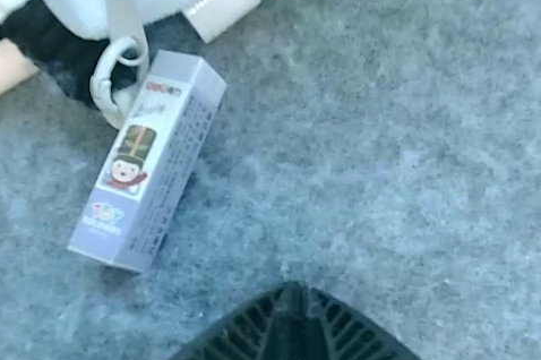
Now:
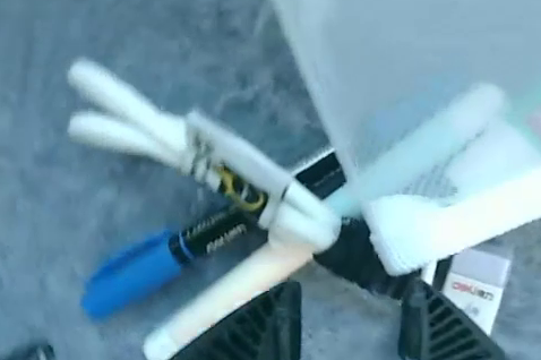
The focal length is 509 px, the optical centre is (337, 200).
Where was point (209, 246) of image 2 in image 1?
out of view
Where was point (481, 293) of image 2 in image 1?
[170, 90]
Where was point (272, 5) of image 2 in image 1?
out of view
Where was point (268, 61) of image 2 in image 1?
out of view
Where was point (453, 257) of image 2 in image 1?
[154, 63]
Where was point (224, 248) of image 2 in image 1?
out of view
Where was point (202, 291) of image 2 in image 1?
out of view
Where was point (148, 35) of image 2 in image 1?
out of view
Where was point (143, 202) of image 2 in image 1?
out of view
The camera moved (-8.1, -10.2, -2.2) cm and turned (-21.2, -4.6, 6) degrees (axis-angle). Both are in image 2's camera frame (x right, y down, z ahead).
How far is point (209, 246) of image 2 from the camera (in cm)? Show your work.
In image 1: out of view, so can't triangulate
Depth by eye ≈ 16.4 cm
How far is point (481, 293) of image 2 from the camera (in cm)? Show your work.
In image 1: (170, 90)
Lens distortion: small
With the camera's turn undone = (170, 90) rotated by (21.2, 4.6, -6) degrees = (169, -109)
Disparity in y = -109 - 293 = -402 px
Pixels from centre = -109 - 200 = -309 px
Depth = (focal length × move down - pixels from centre × move ahead) / disparity = (509 × (-10.2) - (-309) × (-2.2)) / (-402) = (-5191.8 - 679.8) / (-402) = -5871.6 / (-402) = 14.6 cm
